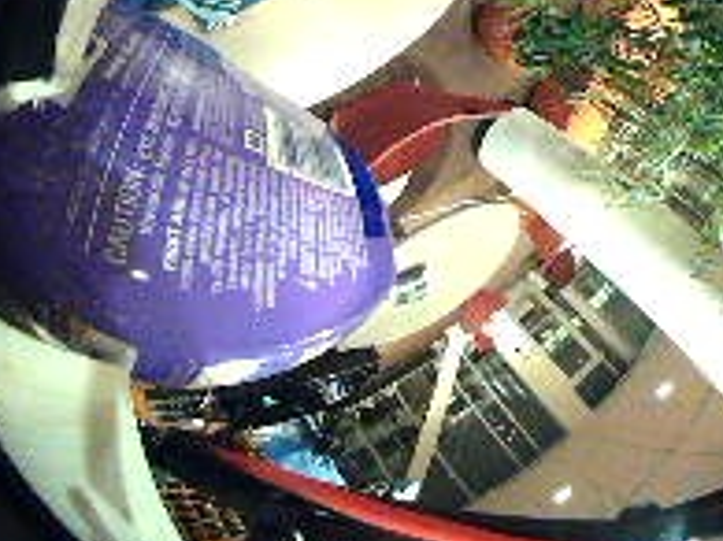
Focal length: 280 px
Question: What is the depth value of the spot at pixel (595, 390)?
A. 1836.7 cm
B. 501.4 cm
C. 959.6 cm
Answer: B.

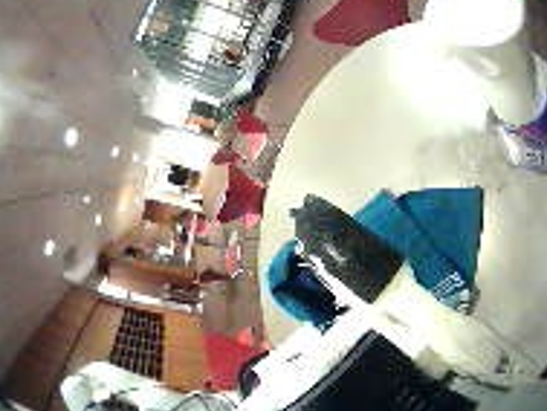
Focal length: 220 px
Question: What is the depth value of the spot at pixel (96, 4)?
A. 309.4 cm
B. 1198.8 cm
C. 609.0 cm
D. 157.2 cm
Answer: D.

